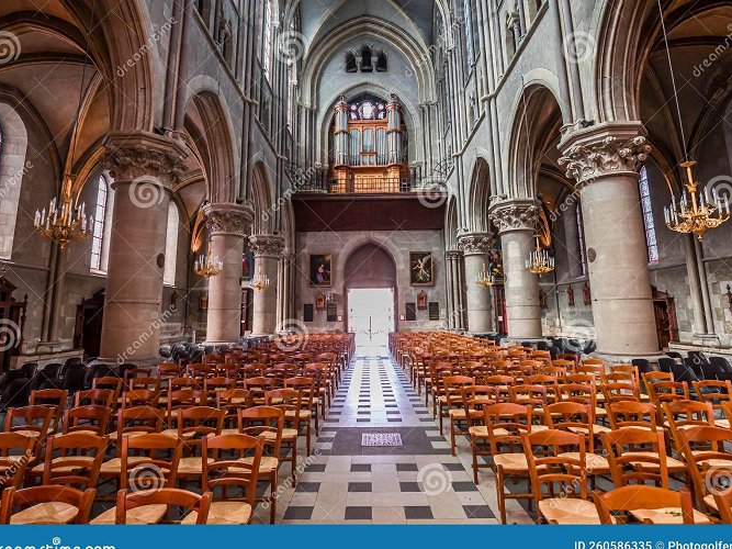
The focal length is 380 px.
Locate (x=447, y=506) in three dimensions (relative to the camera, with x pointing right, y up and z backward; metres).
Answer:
(0.76, -2.18, -3.56)

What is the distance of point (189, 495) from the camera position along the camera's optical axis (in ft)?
6.58

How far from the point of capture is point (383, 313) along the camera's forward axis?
2854 centimetres

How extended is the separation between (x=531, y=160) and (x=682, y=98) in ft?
21.4

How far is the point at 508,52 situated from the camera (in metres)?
13.6

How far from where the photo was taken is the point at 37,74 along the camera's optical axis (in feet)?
42.2

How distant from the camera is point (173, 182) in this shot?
28.6 feet

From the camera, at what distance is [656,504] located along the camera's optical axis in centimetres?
204

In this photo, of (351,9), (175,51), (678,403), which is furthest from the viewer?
(351,9)

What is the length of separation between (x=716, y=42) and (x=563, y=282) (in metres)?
13.6

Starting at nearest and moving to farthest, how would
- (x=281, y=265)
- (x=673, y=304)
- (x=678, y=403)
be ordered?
1. (x=678, y=403)
2. (x=673, y=304)
3. (x=281, y=265)

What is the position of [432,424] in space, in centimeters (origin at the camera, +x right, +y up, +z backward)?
(116, -260, -656)

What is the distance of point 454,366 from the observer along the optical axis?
756 centimetres

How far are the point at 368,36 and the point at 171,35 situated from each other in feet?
80.4

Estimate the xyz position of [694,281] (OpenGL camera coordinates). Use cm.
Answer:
(1226, -27, -1420)

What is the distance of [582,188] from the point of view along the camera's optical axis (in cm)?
830

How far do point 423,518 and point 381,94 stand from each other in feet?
103

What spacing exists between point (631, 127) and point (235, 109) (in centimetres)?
1229

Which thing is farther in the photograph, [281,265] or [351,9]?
[351,9]

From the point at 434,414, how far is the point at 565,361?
2.85 m

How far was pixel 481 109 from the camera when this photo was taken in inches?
633

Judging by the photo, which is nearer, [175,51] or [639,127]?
[639,127]

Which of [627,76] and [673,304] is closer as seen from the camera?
[627,76]
